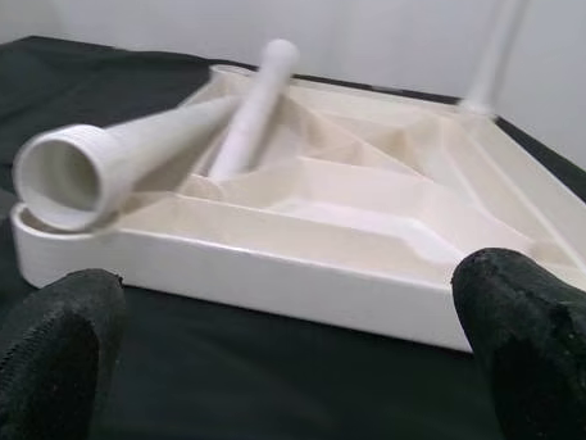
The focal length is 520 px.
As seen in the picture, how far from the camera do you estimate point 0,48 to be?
0.773 meters

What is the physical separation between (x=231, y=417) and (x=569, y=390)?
0.650 ft

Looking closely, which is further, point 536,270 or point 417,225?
point 417,225

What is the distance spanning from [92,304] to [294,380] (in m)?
0.199

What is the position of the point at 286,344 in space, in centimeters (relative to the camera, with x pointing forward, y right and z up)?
(28.4, -0.4, -6.8)

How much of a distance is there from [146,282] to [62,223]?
55 millimetres

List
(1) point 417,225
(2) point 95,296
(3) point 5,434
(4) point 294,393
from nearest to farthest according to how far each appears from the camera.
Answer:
(3) point 5,434, (2) point 95,296, (4) point 294,393, (1) point 417,225

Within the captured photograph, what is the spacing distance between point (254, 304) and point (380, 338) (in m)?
0.075

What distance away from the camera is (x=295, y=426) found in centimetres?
24.6

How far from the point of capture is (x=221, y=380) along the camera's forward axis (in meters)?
0.258

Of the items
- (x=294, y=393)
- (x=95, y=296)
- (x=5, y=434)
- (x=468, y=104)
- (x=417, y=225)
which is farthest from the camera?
(x=468, y=104)

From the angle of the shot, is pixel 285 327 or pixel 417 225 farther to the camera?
pixel 417 225

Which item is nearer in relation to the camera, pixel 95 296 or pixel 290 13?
pixel 95 296

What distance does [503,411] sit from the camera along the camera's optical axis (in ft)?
0.281

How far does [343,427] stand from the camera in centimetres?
25.0

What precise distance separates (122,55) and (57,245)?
0.676m

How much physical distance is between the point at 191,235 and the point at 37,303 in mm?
240

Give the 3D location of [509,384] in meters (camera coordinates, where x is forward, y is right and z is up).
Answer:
(0.083, 0.033, -0.025)

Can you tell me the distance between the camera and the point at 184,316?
0.287 metres

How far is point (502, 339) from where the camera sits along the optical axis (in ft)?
0.280

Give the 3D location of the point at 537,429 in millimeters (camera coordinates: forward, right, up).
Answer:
(76, 34, -29)

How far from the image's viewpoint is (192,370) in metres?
0.259

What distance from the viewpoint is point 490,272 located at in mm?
92
